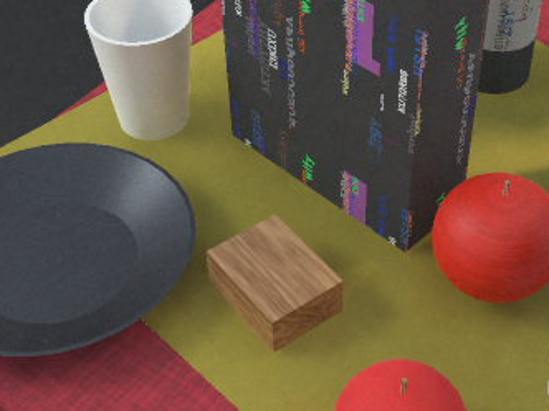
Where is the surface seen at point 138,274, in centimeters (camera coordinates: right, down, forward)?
(-8.3, 4.2, 63.7)

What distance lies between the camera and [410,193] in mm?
611

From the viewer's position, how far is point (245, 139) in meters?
0.722

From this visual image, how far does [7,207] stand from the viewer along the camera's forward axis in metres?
0.680

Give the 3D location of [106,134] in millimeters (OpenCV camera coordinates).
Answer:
(-119, -51, 739)

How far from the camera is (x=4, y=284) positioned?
0.639m

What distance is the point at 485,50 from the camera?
0.731m

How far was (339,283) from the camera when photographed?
0.598 meters

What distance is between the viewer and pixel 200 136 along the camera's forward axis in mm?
734

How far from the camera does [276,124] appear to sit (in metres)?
0.681

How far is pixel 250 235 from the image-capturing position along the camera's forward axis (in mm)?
627
